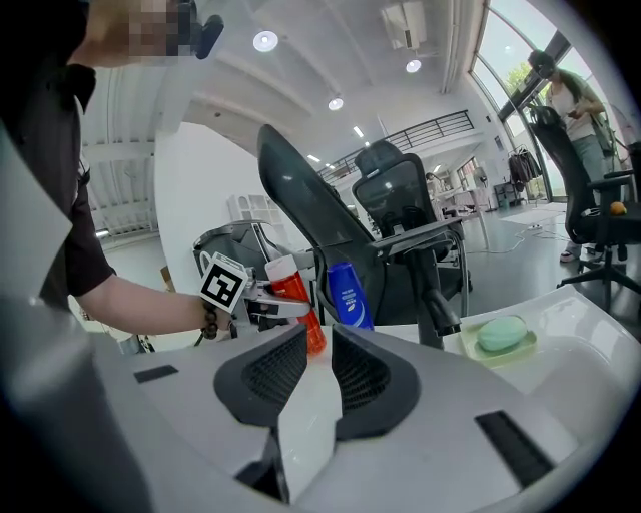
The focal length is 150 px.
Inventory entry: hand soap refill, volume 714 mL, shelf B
Could you estimate how far the blue bottle located at (x=350, y=296) is from the camera? Answer in m. 0.228m
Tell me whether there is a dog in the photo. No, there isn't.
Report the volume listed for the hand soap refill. 714 mL
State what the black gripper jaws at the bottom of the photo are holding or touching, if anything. The jaws don't appear to be gripping anything, though the lower end of a red-orange bottle is at or just beyond their tips.
Tell me the distance between the blue bottle located at (x=350, y=296) and the white cap located at (x=281, y=268). Answer in m. 0.123m
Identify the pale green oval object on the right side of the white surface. It looks like a bar of soap resting on a dish.
Point (x=319, y=159) and the spot located at (x=436, y=292): distance? Answer in m. 6.912m
